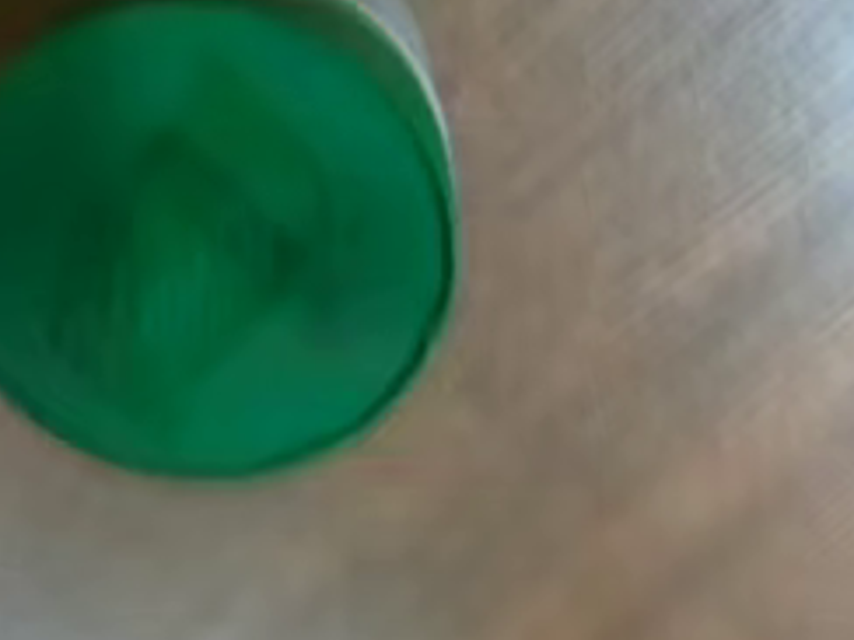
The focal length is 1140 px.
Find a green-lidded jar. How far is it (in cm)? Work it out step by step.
Pixel: (197, 194)
Endpoints: (59, 30), (395, 401)
Span in the image = √((395 − 59)² + (401 − 30)²) = 501 px
Real span ≈ 6.3 cm
Depth = focal length × real span ÷ span in the image = 1140 × 6.3 ÷ 501 = 14.3 cm
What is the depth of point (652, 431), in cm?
24.7
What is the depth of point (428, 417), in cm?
24.6
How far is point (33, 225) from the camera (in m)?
0.139
